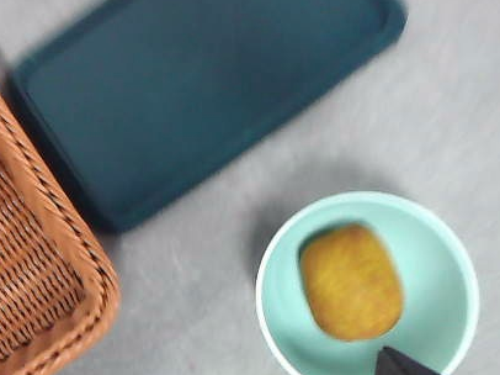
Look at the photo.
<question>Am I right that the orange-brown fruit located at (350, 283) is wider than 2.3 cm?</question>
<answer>Yes.</answer>
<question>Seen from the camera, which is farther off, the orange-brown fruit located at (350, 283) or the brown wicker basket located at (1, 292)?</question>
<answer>I think the brown wicker basket.</answer>
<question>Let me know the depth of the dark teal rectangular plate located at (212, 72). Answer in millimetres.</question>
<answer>It's 410 mm away.</answer>
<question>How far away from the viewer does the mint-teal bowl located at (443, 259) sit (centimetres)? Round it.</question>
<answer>The depth is 34 cm.</answer>
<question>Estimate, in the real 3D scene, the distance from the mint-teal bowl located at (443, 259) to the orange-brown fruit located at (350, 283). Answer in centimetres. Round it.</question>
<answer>Estimated: 6 cm.</answer>
